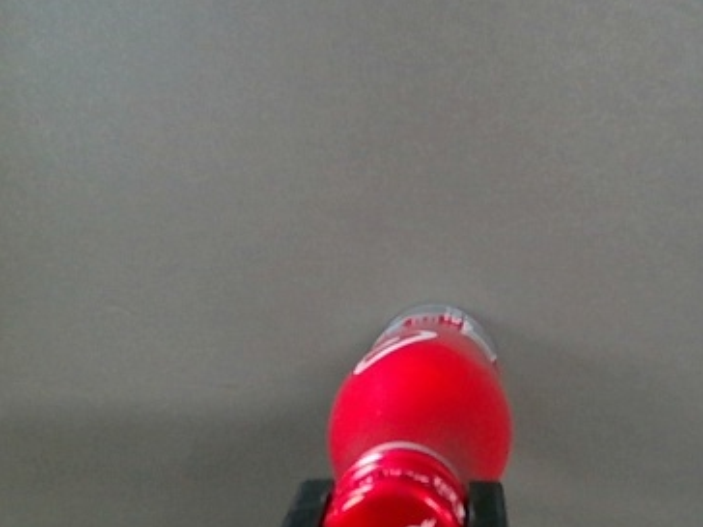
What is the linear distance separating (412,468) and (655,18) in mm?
238

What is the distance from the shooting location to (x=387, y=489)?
0.441 ft

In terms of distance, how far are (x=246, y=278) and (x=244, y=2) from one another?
0.381 ft

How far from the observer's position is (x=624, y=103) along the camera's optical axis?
298 millimetres

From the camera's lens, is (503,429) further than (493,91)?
No

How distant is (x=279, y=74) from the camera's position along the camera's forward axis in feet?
1.043

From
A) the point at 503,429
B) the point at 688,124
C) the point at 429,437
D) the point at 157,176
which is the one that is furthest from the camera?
the point at 157,176

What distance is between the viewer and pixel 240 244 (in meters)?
0.324

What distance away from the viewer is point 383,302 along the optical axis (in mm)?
316

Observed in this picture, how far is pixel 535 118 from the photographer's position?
303 millimetres

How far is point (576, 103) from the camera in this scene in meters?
0.301

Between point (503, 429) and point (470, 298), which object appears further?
point (470, 298)

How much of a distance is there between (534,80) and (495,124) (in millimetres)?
24

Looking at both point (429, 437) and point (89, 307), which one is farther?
point (89, 307)

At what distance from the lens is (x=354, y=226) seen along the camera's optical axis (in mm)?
316

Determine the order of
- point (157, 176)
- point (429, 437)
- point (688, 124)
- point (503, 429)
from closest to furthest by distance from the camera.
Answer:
point (429, 437), point (503, 429), point (688, 124), point (157, 176)

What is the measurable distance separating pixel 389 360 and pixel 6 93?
229 millimetres

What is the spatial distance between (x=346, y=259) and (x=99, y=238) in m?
0.107

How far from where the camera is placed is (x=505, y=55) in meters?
0.304

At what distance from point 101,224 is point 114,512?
126 mm

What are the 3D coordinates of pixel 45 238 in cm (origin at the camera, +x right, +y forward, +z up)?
(-13.0, 33.6, 1.1)

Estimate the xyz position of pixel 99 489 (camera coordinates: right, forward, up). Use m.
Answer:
(-0.109, 0.337, -0.099)

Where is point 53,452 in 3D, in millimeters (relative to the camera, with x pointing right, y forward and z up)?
(-129, 340, -83)
